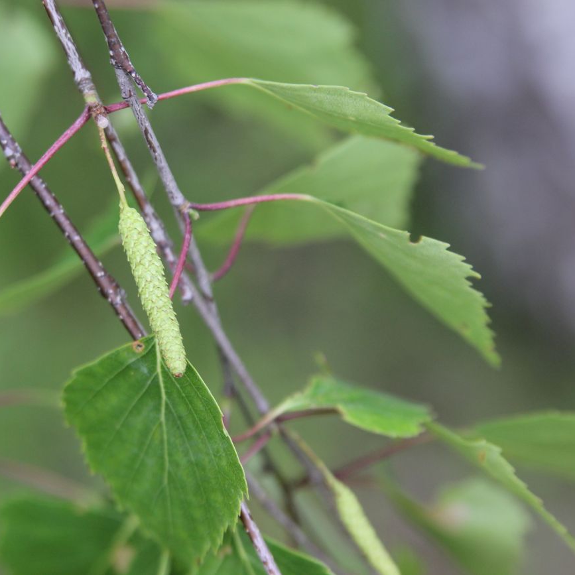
(1) Please report the distance between the lens and the green leaf at (356, 115). In cm, please. Leave out the unit.
Solution: 15
(2) I'd like the distance from the camera to the red stem at (178, 91). In cm, please. Leave out the unit.
Solution: 16
(3) What's the spatial distance between the red stem at (178, 91) and the green leaf at (356, 115)? In cm, please. Leave out the unit.
Solution: 3
